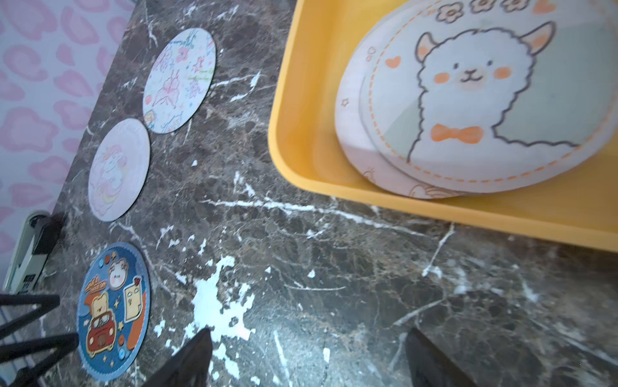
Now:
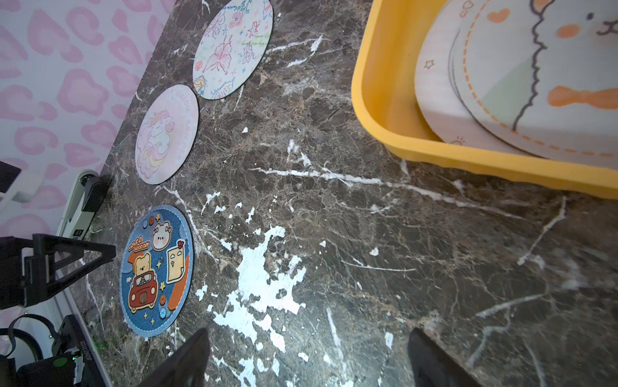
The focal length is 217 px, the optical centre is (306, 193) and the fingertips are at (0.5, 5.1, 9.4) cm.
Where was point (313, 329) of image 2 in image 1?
[263, 353]
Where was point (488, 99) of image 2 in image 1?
[388, 134]
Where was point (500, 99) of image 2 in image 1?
[397, 135]
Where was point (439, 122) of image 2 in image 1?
[353, 154]
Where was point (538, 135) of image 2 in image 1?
[425, 166]
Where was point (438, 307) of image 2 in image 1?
[364, 320]
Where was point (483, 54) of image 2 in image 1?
[384, 95]
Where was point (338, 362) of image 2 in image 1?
[285, 382]
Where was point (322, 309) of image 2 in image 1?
[270, 332]
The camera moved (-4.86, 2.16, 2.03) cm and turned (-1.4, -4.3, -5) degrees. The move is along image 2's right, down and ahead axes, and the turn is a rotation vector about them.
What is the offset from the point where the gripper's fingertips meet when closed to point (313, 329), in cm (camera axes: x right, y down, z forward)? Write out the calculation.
Match in image 1: (263, 353)
Lens distortion: small
Corrected for the turn = (263, 353) rotated by (1.4, 4.3, 5) degrees = (267, 339)
Parallax in x = 267 - 313 = -46 px
Pixels from centre = 267 - 306 = -39 px
Depth = (focal length * move right - pixels from centre * move ahead) / parallax = (217 * (-4.86) - (-39) * 2.03) / (-46) = (-1054.62 - (-79.17)) / (-46) = -975.45 / (-46) = 21.2 cm
Right of the camera: about 0.7 cm
Down from the camera: about 12.5 cm
Offset = (right, down, depth) - fingertips = (0.7, 12.5, 21.2) - (0.5, 5.1, 9.4) = (0.2, 7.4, 11.8) cm
Is that point where the fingertips would close? no
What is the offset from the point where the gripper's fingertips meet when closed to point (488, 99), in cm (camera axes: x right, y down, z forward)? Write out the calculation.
Match in image 1: (388, 134)
Lens distortion: small
Corrected for the turn = (388, 134) rotated by (1.4, 4.3, 5) degrees = (413, 135)
Parallax in x = 413 - 488 = -75 px
Pixels from centre = 413 - 306 = 107 px
Depth = (focal length * move right - pixels from centre * move ahead) / parallax = (217 * (-4.86) - 107 * 2.03) / (-75) = (-1054.62 - 217.21) / (-75) = -1271.83 / (-75) = 17.0 cm
Right of the camera: about 14.4 cm
Down from the camera: about -6.9 cm
Offset = (right, down, depth) - fingertips = (14.4, -6.9, 17.0) - (0.5, 5.1, 9.4) = (13.9, -12.0, 7.6) cm
Is that point where the fingertips would close? no
